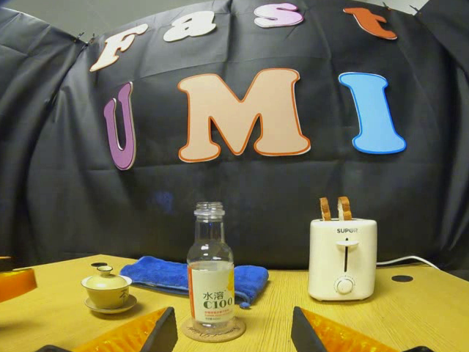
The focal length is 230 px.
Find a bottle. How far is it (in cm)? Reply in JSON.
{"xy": [208, 254], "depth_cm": 29.2}
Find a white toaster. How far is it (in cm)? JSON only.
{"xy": [342, 246], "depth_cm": 37.4}
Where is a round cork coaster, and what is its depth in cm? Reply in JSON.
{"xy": [234, 328], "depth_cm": 31.7}
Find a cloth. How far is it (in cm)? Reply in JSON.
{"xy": [156, 273], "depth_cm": 48.3}
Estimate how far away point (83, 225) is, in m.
0.78
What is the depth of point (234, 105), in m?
0.60
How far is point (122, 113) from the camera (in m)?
0.64
